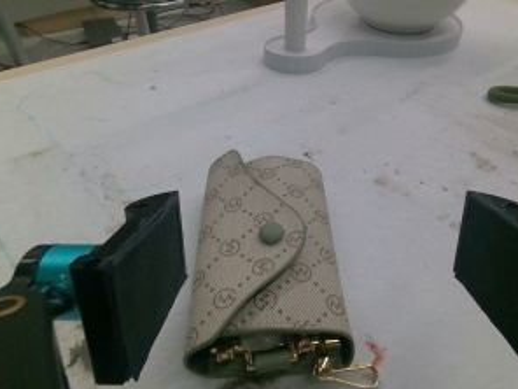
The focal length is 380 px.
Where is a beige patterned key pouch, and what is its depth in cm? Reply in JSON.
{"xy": [266, 311], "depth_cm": 13.7}
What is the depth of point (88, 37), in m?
1.97
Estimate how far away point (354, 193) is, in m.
0.23
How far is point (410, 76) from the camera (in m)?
0.35
